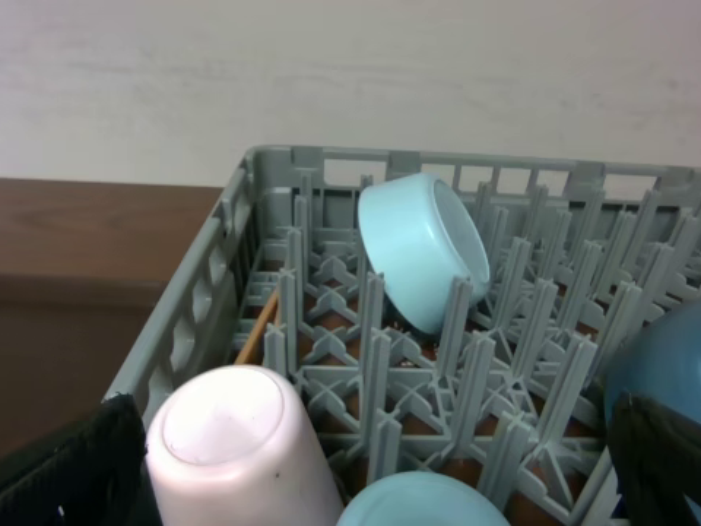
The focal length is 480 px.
The camera sees the surface at (116, 446) at a depth of 8.9 centimeters.
Ranking the surface at (596, 319) and the surface at (133, 455) by depth, the farther comes out as the surface at (596, 319).
The real-world distance between the surface at (308, 159) and the surface at (596, 319) is approximately 29.3 centimeters.
From the lens, the surface at (403, 469) is about 25.7 centimeters away.
